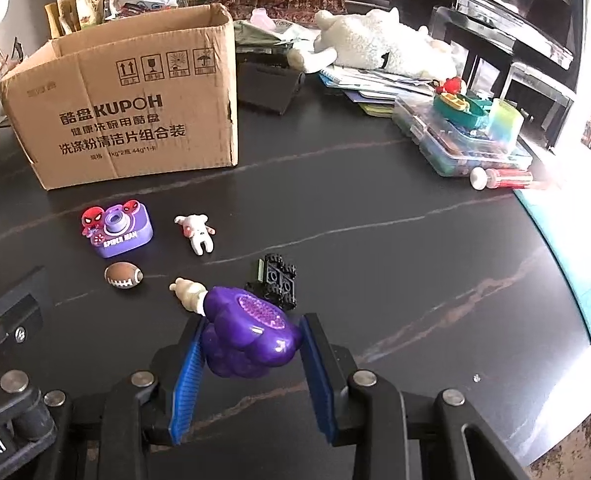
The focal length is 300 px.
| dark table position in the image | x=410, y=264 |
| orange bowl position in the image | Not in view. |
